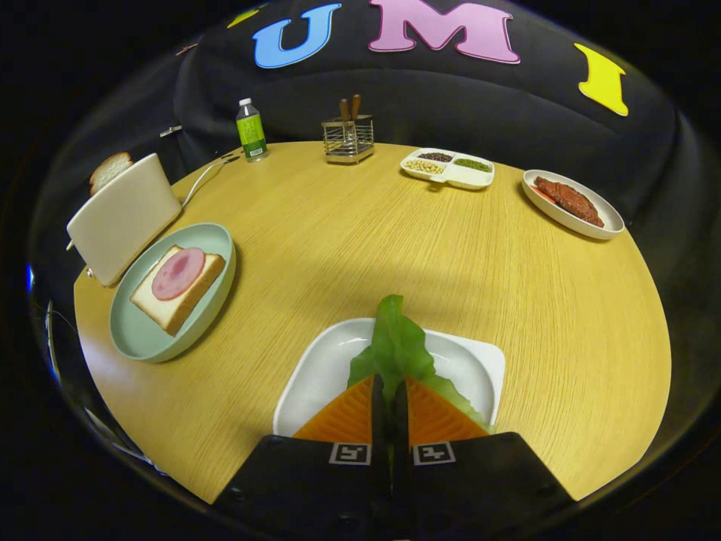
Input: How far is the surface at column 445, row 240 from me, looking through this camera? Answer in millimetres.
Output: 265mm
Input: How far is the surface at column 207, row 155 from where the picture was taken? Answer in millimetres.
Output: 845mm
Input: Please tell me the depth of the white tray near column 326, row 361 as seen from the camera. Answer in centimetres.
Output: 18.1cm
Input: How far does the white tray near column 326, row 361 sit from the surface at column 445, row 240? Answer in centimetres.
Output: 19.2cm
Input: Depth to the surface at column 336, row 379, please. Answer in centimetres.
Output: 16.9cm
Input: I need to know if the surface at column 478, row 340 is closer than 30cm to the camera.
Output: yes
